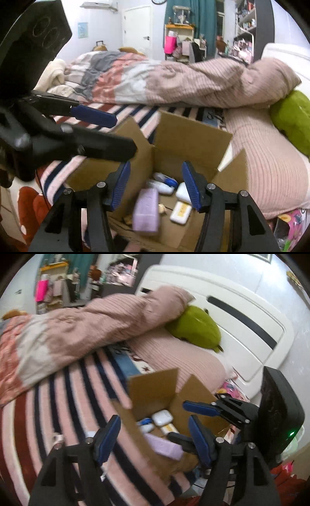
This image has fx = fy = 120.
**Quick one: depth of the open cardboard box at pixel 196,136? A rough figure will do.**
186 mm

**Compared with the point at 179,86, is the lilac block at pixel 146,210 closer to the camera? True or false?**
true

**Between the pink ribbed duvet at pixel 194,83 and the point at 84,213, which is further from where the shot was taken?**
the pink ribbed duvet at pixel 194,83

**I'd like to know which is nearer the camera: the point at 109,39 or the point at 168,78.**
the point at 168,78

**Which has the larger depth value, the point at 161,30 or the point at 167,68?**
the point at 161,30

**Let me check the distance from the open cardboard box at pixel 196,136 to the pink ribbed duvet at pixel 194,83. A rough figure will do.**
314 mm

